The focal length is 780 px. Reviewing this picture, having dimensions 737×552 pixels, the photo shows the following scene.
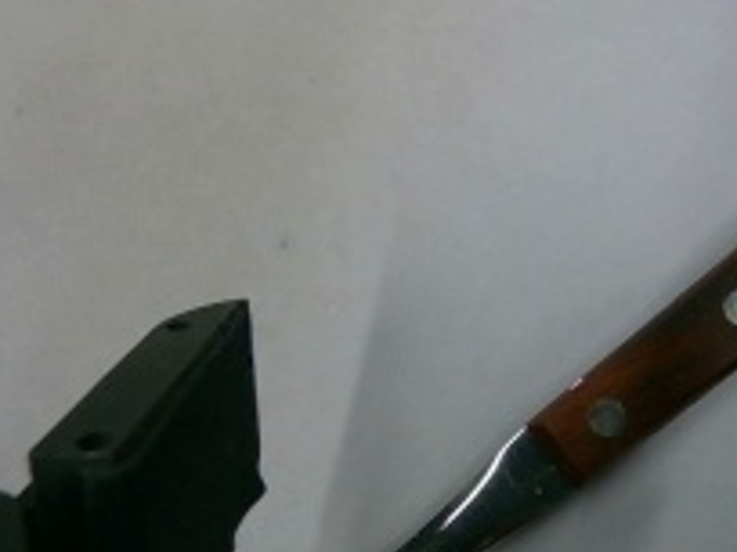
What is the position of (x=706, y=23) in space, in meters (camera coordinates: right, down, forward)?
(0.059, -0.044, 0.131)

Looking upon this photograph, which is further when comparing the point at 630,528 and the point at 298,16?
the point at 298,16

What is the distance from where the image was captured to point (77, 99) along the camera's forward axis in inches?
5.81

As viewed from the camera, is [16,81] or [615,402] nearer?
[615,402]

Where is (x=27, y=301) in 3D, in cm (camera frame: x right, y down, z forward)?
(-5.9, 0.5, 14.3)

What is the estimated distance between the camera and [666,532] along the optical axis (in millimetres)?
120

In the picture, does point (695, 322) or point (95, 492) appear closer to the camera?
point (95, 492)

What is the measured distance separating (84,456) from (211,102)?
89 mm

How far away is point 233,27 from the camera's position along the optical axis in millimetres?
145

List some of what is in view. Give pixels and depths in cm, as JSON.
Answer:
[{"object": "fork", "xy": [702, 348], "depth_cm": 11.6}]

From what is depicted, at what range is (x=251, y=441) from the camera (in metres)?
0.096

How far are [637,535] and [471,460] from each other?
0.096 ft

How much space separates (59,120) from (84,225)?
0.067ft

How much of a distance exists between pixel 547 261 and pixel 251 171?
54mm

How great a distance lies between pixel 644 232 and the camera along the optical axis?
0.417ft

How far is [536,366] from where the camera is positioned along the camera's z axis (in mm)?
127

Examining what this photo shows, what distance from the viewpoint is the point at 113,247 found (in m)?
0.142

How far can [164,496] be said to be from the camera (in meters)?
0.073
